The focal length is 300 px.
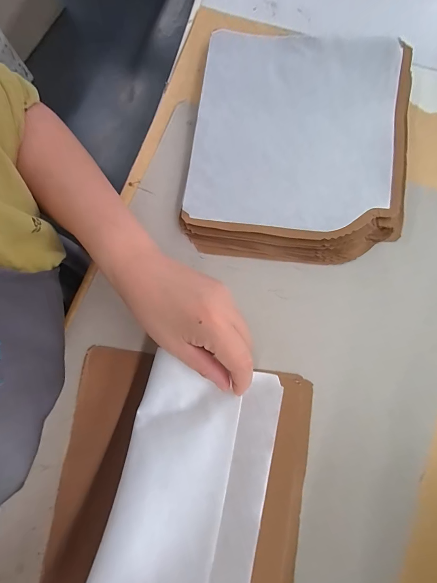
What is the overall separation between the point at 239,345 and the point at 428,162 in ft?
1.02

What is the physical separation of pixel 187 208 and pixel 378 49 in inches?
11.21

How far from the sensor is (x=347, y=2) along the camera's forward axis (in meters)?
0.36

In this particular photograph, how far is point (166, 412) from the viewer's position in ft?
0.83

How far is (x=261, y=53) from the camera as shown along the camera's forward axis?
33.1cm

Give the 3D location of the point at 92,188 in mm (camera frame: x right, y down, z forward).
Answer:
(-110, -90, 259)

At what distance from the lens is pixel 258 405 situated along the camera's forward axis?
0.834 feet

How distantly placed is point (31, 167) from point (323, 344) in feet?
1.05

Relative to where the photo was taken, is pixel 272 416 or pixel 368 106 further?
pixel 368 106

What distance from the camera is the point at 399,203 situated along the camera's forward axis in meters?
0.30

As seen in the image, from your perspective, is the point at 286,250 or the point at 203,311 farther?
the point at 286,250

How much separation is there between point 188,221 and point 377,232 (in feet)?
0.64

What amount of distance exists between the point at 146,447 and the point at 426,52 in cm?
51.9

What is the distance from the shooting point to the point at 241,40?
1.104 feet

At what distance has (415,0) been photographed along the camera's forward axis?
1.202 feet

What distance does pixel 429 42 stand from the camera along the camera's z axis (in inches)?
13.90

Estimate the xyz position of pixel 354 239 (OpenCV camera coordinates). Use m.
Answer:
(0.137, -0.052, 0.300)

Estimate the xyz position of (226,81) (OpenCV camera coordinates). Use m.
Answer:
(0.009, -0.228, 0.322)

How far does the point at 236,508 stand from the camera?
0.736 feet

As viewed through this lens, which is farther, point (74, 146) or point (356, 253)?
point (356, 253)

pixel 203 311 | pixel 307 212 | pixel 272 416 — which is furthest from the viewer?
pixel 307 212

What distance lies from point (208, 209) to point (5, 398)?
0.746 feet

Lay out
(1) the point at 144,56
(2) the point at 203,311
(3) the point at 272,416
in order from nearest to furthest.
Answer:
(2) the point at 203,311 → (3) the point at 272,416 → (1) the point at 144,56
